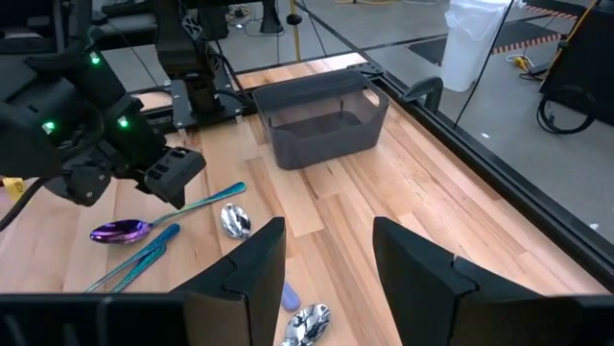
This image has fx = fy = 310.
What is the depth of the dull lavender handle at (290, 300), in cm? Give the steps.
Real span ≈ 2.6 cm
Edge pixels: (290, 285), (290, 310)
Span in pixels = 310 - 285 = 25 px
Depth = focal length * real span / span in pixels = 310 * 2.6 / 25 = 32.2 cm
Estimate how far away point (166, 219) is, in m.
0.43
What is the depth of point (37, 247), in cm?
40.4
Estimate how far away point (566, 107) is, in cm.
197.9
